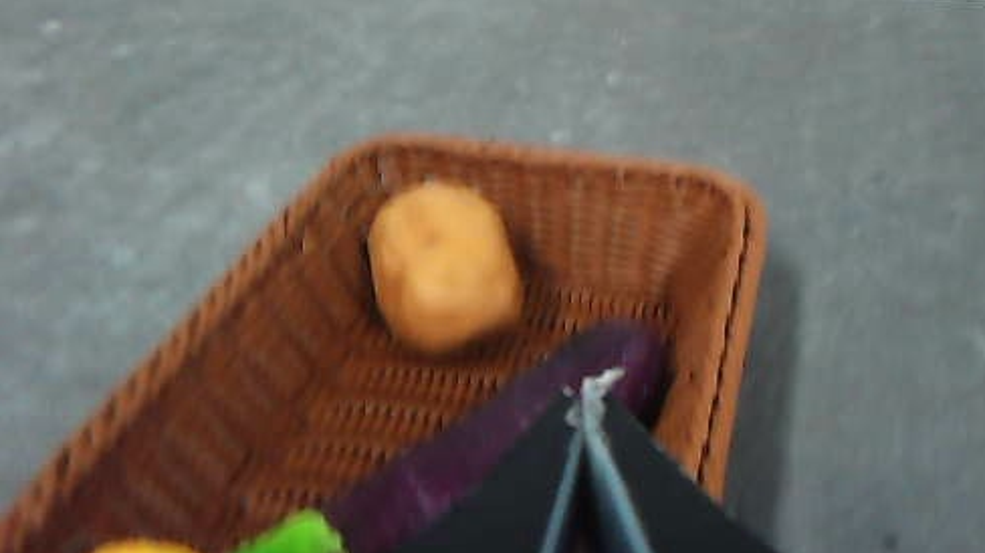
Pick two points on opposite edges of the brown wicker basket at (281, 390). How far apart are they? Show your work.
Actual span ~ 25.0 cm
Opposite edges: (45, 466), (761, 253)
Span in the image = sqrt((761 - 45)**2 + (466 - 253)**2) = 747 px
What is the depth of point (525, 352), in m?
0.382
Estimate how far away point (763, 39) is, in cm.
65.3
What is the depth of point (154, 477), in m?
0.292
